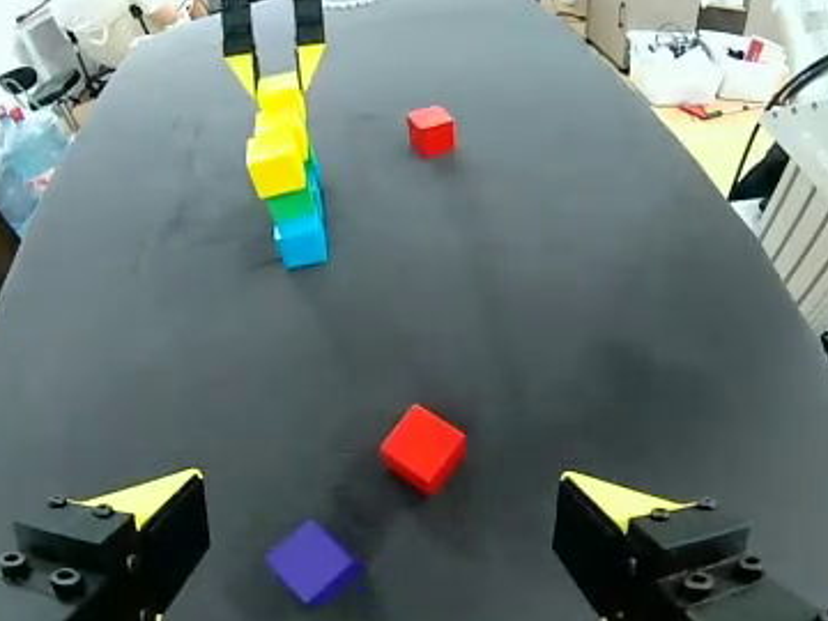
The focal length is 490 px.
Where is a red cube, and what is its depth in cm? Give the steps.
Location: (426, 447)
Opposite edges: (394, 429), (453, 469)
Apparent span = sqrt((453 - 394)^2 + (469 - 429)^2) = 71 px
Real span: about 3.5 cm
Distance = focal length * real span / apparent span = 490 * 3.5 / 71 = 24.2 cm
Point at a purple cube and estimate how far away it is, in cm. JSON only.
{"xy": [313, 566], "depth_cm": 19.5}
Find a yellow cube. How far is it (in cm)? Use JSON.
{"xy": [272, 155], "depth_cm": 28.1}
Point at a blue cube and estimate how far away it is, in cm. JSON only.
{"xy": [297, 235], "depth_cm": 31.9}
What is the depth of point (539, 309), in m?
0.292
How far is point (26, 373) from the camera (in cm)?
32.0
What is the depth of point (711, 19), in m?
1.645
